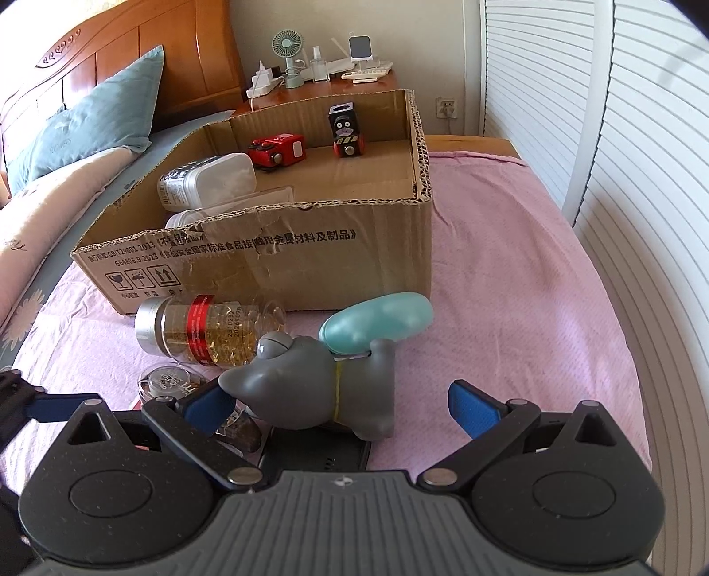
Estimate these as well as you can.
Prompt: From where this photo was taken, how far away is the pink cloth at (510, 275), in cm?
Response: The depth is 20 cm.

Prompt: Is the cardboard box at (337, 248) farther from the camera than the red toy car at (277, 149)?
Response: No.

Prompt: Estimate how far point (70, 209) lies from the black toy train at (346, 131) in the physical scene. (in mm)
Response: That's roughly 732 mm.

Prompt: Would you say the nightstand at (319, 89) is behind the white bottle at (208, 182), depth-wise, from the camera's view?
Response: Yes.

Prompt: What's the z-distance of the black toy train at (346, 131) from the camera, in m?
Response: 0.29 m, roughly.

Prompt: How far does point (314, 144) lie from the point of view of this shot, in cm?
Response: It's 35 cm away.

